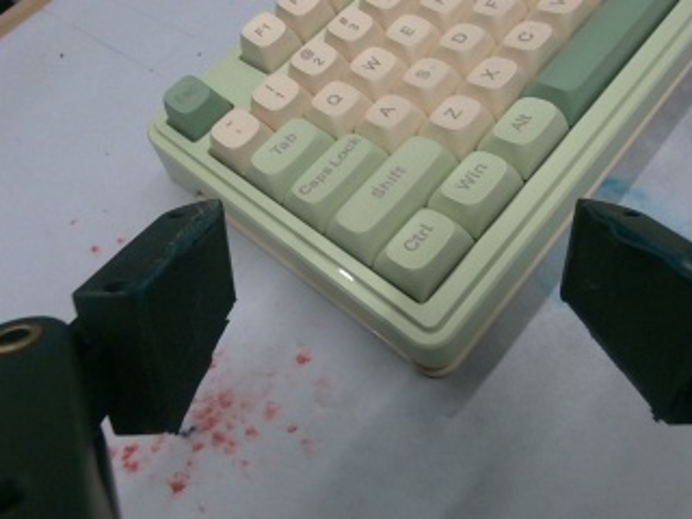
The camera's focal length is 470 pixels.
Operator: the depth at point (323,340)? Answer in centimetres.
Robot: about 14.8 centimetres
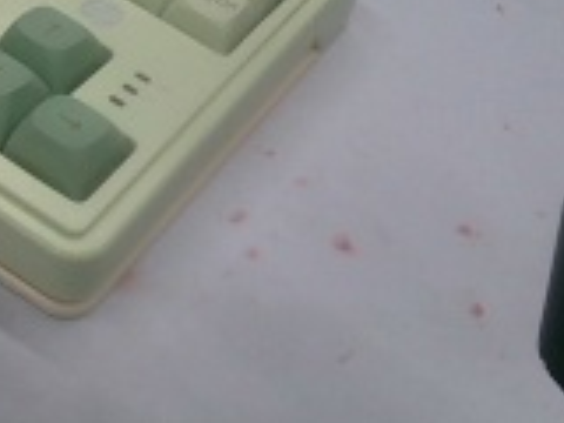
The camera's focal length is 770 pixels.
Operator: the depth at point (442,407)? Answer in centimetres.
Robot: about 17.4 centimetres
